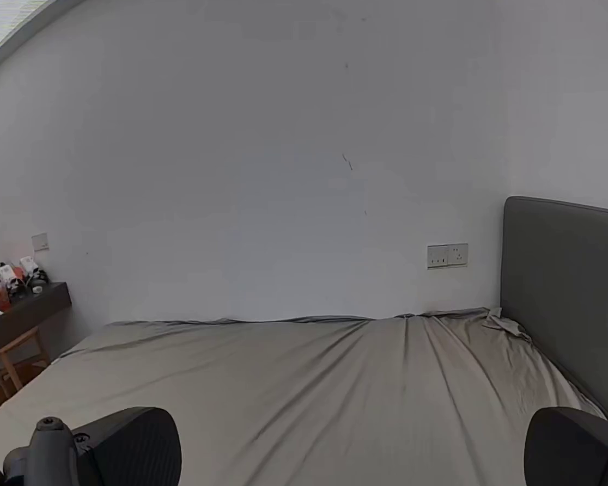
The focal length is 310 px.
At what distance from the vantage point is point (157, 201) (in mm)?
1336

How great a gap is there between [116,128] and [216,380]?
123.7cm

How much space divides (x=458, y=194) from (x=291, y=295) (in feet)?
2.722

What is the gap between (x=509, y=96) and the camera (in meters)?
1.025

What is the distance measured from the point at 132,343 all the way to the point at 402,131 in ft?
4.801

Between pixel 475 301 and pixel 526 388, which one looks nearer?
pixel 526 388

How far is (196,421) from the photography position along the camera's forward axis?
73.4cm

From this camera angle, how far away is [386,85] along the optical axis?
3.650 feet

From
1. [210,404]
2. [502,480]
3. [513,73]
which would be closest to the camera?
[502,480]

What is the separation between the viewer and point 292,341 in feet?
3.806

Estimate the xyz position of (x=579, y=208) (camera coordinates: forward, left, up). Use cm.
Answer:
(62.4, -75.5, 11.6)

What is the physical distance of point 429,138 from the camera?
1128mm

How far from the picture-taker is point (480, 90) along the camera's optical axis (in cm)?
105.1

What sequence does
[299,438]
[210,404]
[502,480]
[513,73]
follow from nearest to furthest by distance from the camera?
[502,480] → [299,438] → [210,404] → [513,73]

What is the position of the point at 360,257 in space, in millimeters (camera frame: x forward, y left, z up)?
(1260, -234, -58)

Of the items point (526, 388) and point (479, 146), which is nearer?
point (526, 388)

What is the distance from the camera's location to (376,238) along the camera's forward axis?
1237 millimetres

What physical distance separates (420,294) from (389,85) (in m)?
0.886

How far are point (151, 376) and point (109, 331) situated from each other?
1.998ft

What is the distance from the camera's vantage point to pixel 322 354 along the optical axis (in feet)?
3.416

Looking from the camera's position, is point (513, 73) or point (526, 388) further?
point (513, 73)

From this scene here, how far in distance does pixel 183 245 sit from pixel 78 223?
2.320 ft

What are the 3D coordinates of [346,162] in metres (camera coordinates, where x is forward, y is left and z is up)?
(1.195, -0.163, 0.320)
